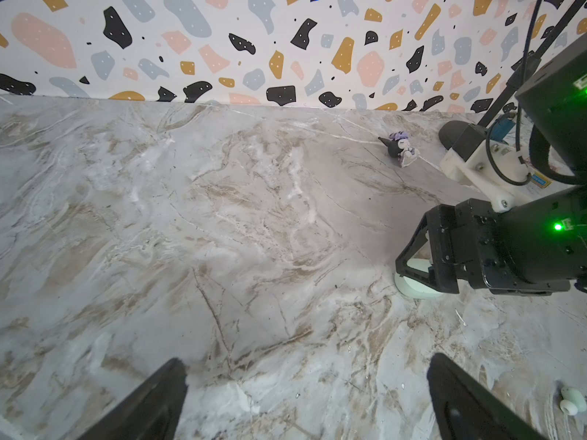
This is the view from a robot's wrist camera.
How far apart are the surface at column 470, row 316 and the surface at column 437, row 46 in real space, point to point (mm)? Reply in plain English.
Somewhere around 463 millimeters.
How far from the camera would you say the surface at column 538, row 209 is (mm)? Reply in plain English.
163 millimeters or so.
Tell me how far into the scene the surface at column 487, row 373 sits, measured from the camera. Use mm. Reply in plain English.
Close to 244 millimeters.
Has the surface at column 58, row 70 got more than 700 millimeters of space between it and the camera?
No.
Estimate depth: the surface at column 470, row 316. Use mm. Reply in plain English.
The camera is 279 millimeters from the surface at column 470, row 316.
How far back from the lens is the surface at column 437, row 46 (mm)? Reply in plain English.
It's roughly 471 millimeters from the lens.
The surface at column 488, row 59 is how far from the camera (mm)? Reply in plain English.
511 millimeters or so.
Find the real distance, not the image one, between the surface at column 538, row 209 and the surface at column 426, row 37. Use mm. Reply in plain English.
Roughly 431 millimeters in a straight line.
